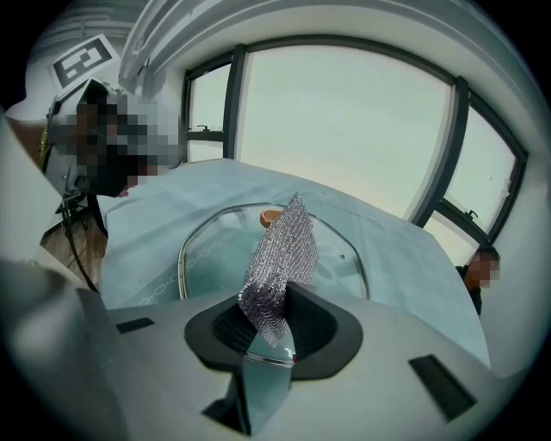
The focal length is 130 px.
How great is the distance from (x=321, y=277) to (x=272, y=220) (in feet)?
0.39

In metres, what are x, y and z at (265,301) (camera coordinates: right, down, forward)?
(-0.006, 0.053, 0.076)

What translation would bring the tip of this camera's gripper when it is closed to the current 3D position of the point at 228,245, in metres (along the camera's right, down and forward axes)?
(-0.071, -0.009, 0.105)

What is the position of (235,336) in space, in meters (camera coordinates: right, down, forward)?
(-0.025, 0.075, 0.064)

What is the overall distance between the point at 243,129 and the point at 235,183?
0.94 metres

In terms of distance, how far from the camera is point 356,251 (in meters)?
0.25

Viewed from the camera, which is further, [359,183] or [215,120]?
[215,120]

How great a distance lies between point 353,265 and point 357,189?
811 millimetres

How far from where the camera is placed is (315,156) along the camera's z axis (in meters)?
0.88

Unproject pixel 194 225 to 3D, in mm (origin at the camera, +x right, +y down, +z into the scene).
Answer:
(-160, 13, 235)

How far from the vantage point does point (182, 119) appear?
1.27m

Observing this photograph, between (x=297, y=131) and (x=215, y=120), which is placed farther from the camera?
(x=215, y=120)

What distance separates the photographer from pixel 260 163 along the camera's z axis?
3.695 feet

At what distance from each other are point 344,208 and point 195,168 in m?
0.69

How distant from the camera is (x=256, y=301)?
2.91 inches

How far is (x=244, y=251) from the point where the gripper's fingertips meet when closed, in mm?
109

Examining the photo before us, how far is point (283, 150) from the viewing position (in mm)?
971

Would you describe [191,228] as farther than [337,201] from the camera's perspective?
No

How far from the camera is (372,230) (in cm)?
33.5

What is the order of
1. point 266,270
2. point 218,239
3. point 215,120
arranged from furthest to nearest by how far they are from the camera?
point 215,120 > point 218,239 > point 266,270

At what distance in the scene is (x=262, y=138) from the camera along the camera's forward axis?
101.2 centimetres

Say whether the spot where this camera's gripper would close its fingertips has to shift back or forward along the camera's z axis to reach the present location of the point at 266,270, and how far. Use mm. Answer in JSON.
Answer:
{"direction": "back", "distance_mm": 27}

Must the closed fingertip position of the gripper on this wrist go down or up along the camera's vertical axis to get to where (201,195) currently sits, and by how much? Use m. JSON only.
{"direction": "up", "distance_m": 0.117}

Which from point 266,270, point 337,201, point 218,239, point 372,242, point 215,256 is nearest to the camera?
point 266,270

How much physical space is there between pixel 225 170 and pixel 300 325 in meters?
0.64

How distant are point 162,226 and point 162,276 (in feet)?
0.38

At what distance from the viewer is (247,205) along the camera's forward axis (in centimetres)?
32.4
